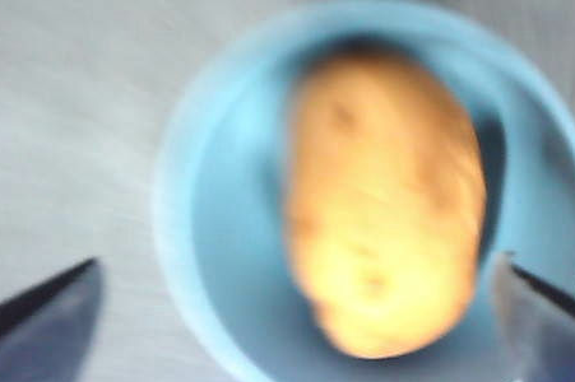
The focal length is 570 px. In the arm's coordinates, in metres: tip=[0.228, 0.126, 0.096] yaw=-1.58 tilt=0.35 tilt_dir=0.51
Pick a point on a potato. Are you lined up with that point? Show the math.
Potato: pixel (386, 178)
Going straight down, the gripper lands at: (325, 243)
Gap right in the image ~ 0.017 m
Gap up in the image ~ 0.019 m
Image right, in the arm's axes = (cos(yaw), sin(yaw)) = (cos(-1.58), sin(-1.58)) = (-0.009, -1.000)
Image up, in the arm's axes = (-sin(yaw), cos(yaw)) = (1.000, -0.009)
Move = gap right * image right + gap up * image up = 0.017 * (-0.009, -1.000) + 0.019 * (1.000, -0.009) = (0.019, -0.017) m
New position = tip + move = (0.228, 0.126) + (0.019, -0.017) = (0.247, 0.109) m
Distance to move = sqrt(0.019**2 + (-0.017)**2) = 0.025 m
Lined up (within 0.02 m)? 0.025 >= 0.02, so no
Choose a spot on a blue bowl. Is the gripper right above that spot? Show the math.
Blue bowl: pixel (222, 162)
Going straight down, the gripper lands at: (325, 243)
Gap right in the image ~ -0.037 m
Gap up in the image ~ 0.021 m
Image right, in the arm's axes = (cos(yaw), sin(yaw)) = (cos(-1.58), sin(-1.58)) = (-0.009, -1.000)
Image up, in the arm's axes = (-sin(yaw), cos(yaw)) = (1.000, -0.009)
Move = gap right * image right + gap up * image up = -0.037 * (-0.009, -1.000) + 0.021 * (1.000, -0.009) = (0.021, 0.037) m
New position = tip + move = (0.228, 0.126) + (0.021, 0.037) = (0.249, 0.163) m
Distance to move = sqrt(0.021**2 + 0.037**2) = 0.043 m
Lined up (within 0.02 m)? 0.043 >= 0.02, so no
